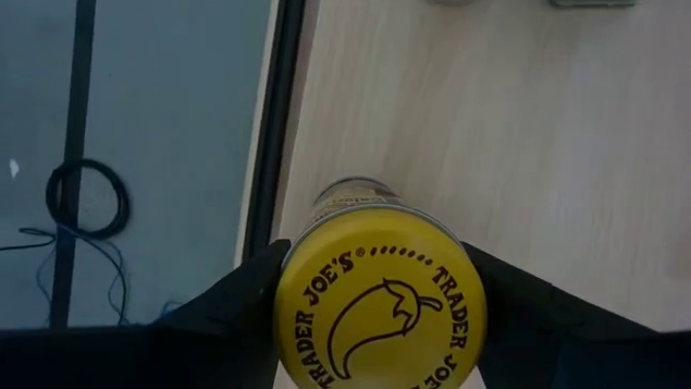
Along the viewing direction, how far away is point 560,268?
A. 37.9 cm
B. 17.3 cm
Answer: B
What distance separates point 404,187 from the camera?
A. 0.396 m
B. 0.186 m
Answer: B
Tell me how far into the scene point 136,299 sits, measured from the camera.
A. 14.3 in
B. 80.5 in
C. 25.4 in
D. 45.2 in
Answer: D
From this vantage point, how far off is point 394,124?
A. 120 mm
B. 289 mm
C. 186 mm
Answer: C
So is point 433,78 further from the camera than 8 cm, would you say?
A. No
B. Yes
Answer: B
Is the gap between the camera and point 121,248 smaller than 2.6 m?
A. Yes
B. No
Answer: A
